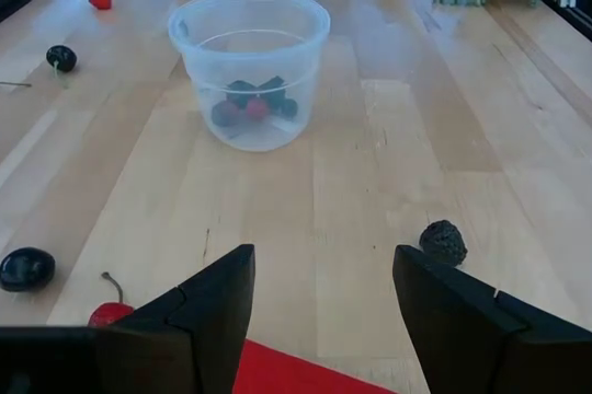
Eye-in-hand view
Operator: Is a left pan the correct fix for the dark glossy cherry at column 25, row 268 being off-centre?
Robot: yes
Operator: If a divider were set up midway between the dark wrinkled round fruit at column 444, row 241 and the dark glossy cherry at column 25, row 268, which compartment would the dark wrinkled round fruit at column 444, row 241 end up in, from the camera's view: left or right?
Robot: right
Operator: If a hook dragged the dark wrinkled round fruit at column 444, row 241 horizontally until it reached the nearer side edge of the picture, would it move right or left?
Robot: right
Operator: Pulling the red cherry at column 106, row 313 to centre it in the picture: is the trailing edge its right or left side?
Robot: left
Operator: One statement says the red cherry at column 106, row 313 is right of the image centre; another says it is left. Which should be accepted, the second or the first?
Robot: the second
